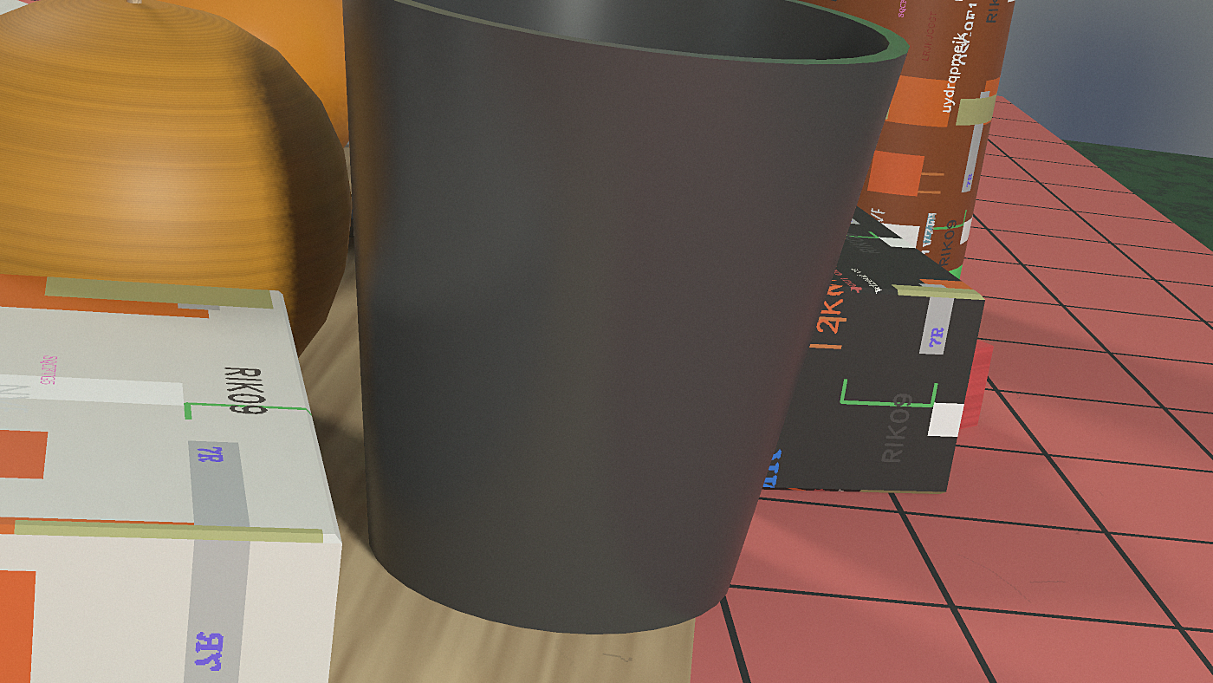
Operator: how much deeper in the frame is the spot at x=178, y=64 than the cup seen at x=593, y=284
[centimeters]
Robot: 4.7
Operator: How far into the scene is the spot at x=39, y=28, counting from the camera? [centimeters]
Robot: 31.5
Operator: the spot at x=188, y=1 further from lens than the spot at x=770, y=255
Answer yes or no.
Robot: Yes.
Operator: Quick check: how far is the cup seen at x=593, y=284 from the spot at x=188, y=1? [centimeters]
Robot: 23.2
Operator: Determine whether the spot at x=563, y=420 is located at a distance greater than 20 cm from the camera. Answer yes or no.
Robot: Yes.
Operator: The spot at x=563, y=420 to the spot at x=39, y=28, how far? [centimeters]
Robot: 11.3
